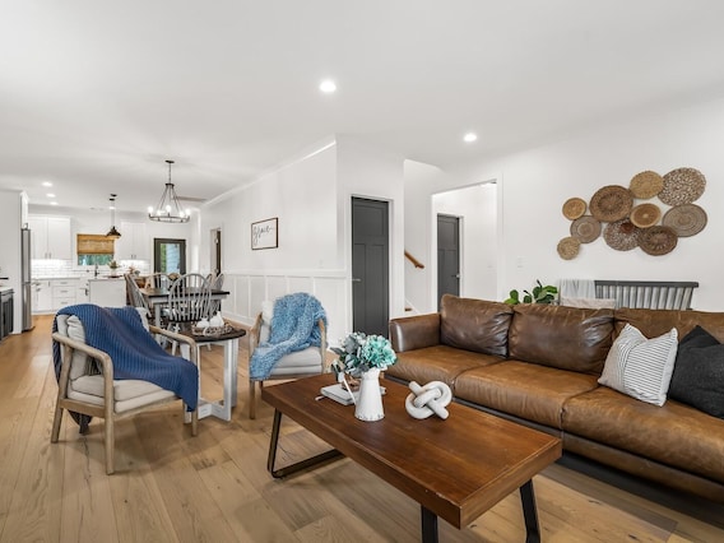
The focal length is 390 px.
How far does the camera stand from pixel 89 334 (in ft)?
7.14

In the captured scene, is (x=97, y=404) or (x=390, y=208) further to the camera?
(x=390, y=208)

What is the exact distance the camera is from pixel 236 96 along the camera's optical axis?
3453mm

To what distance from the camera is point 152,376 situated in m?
2.20

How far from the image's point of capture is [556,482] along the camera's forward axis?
2007mm

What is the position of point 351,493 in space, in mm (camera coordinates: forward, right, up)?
(1863, -55, -1067)

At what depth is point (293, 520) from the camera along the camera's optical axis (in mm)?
1652

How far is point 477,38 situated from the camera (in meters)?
2.68

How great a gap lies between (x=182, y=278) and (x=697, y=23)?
15.8 feet

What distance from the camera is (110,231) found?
904 cm

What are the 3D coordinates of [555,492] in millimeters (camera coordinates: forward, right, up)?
(1914, 925, -1063)

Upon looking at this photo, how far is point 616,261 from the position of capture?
431cm

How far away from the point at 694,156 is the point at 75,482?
538 cm

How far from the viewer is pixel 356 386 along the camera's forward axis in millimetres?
2018

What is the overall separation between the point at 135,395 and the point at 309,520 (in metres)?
1.19

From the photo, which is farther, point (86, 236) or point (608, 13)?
point (86, 236)

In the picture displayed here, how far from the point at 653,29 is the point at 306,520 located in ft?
11.7

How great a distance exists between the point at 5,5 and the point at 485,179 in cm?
501

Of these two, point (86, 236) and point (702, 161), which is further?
point (86, 236)

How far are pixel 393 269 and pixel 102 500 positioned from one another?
4.03 meters

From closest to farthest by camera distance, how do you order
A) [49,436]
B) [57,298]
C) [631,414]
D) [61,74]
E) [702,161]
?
[631,414]
[49,436]
[61,74]
[702,161]
[57,298]

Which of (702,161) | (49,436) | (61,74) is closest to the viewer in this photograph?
(49,436)

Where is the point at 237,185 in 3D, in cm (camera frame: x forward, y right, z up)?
(712, -232, 160)
